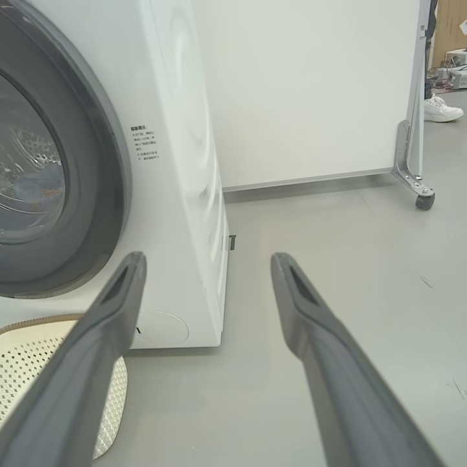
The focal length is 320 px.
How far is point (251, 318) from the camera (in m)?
0.75
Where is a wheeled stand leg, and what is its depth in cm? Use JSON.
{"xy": [411, 180], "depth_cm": 101.9}
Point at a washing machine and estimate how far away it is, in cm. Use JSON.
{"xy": [4, 115], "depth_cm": 43.7}
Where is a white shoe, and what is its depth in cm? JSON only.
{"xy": [440, 112], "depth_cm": 155.3}
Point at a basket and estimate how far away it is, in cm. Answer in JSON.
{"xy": [10, 357], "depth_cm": 64.8}
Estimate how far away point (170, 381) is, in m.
0.65
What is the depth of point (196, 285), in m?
0.56
